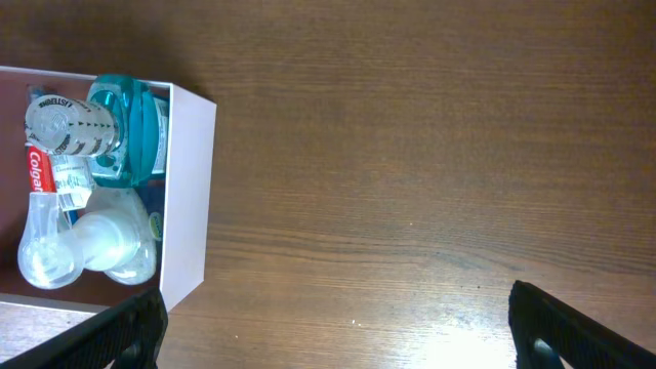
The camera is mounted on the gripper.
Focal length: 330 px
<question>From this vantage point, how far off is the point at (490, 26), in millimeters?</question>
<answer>330</answer>
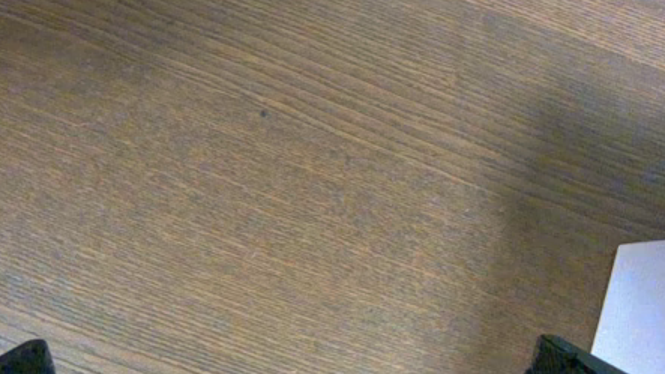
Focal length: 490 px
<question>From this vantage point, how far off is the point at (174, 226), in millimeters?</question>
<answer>248</answer>
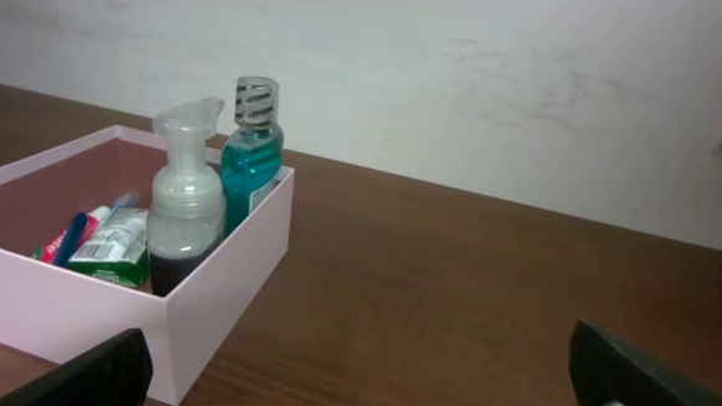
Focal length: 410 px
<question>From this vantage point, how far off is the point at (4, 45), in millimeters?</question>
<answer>670</answer>
